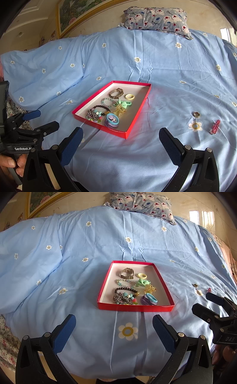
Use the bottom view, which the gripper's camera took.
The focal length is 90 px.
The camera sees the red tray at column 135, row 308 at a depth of 22.3 cm.
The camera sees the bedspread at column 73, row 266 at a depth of 55.1 cm.
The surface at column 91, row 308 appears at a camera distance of 25.9 cm.
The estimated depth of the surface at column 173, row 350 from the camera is 5.2 cm.
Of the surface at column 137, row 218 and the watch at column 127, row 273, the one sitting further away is the surface at column 137, row 218.
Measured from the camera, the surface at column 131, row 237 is 55.1 cm away.
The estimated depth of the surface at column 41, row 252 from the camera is 48.4 cm.
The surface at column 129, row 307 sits 22.3 cm from the camera.
